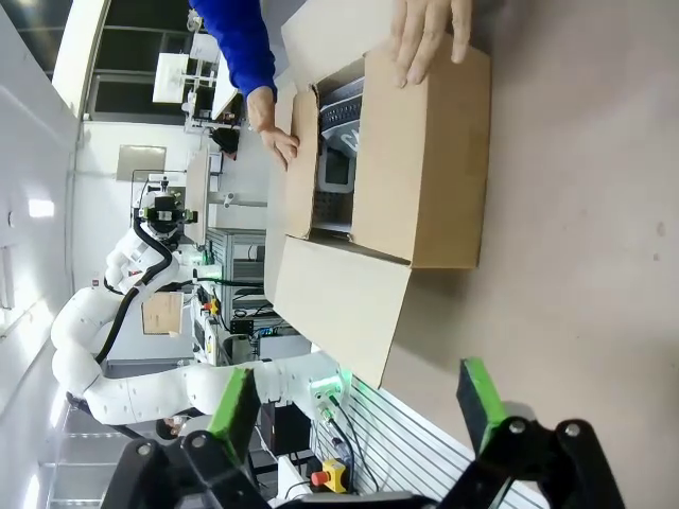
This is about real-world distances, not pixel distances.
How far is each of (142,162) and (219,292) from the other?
3.462 meters

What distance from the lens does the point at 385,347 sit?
14.85 inches

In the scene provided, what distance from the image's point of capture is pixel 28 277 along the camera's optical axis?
294.1 centimetres

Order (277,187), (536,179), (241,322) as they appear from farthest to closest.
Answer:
1. (241,322)
2. (277,187)
3. (536,179)

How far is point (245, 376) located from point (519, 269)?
319mm

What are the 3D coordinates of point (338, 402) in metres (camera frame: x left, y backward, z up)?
(0.003, -0.935, -0.350)

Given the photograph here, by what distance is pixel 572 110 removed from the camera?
0.293 meters

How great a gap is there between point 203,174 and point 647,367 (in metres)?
2.267

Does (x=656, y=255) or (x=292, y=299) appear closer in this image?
(x=656, y=255)

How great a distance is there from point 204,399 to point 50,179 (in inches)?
166.90

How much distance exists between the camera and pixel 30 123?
267.1 cm

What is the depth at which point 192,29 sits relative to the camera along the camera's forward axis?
469.8 cm

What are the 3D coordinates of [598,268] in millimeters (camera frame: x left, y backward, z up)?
(-226, -281, -3)

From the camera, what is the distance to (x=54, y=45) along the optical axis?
3552mm

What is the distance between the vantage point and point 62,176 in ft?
12.416

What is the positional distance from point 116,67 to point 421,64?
5.815 meters

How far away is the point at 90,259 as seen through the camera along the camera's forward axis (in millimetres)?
4546

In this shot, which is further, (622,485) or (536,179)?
(536,179)

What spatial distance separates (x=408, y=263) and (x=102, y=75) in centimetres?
583.7

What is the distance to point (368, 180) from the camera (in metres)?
0.414

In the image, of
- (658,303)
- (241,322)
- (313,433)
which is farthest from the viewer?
(241,322)

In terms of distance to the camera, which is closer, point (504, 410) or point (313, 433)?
point (504, 410)

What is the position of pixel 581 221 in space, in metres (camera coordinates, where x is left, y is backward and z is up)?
(-0.218, -0.296, 0.040)
